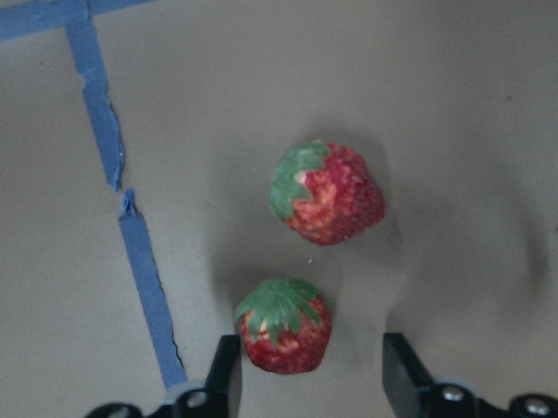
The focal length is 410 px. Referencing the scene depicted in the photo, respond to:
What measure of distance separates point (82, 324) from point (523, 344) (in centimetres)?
17.1

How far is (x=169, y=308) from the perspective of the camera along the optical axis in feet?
0.511

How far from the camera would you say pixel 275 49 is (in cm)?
13.7

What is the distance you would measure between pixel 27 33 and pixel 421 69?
5.29 inches

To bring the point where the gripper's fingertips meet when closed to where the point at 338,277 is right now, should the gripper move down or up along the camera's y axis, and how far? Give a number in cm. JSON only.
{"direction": "up", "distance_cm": 3.3}

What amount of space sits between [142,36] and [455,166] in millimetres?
117

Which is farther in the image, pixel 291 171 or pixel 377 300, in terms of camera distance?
pixel 377 300

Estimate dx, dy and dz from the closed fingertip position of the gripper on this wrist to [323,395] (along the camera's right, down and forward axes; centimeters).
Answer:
(0.5, 1.6, 0.1)

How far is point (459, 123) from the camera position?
5.49 inches

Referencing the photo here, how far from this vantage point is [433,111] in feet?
0.456

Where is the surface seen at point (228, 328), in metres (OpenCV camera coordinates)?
(-0.020, 0.046, 0.157)

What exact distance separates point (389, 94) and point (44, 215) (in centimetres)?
13.2

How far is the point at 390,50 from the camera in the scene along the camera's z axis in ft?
0.445

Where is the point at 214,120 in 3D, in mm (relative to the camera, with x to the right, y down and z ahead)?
(-23, -31, 142)

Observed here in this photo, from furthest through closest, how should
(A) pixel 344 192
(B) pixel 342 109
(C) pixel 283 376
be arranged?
(C) pixel 283 376 → (B) pixel 342 109 → (A) pixel 344 192

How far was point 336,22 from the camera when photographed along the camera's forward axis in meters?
0.134

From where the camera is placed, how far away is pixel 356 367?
0.158 m

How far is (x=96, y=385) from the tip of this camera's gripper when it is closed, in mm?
87

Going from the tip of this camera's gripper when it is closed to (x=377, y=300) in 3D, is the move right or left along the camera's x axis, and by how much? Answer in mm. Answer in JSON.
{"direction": "right", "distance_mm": 25}

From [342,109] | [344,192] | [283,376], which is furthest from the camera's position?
[283,376]

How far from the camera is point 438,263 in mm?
149

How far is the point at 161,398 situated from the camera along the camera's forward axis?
0.535ft

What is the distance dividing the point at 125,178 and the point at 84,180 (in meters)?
0.015

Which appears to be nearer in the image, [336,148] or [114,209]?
[336,148]

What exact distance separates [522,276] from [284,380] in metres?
0.099

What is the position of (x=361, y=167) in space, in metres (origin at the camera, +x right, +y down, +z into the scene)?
(0.025, -0.013, 0.122)

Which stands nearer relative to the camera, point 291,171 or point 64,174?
point 291,171
